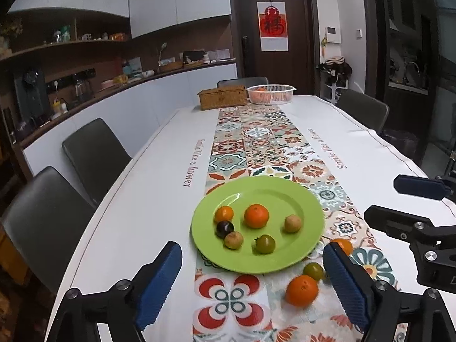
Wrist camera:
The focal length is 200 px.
**Question:** Which of the green plate at [300, 196] or the green tomato at [265, 243] would throw a shadow covering more area if both stood equally far from a single light?
A) the green tomato
B) the green plate
**Answer:** B)

**Question:** If you wanted to hide one of these under the other, which would go on top, the green tomato at [265, 243] or the green plate at [300, 196]?
A) the green plate
B) the green tomato
**Answer:** A)

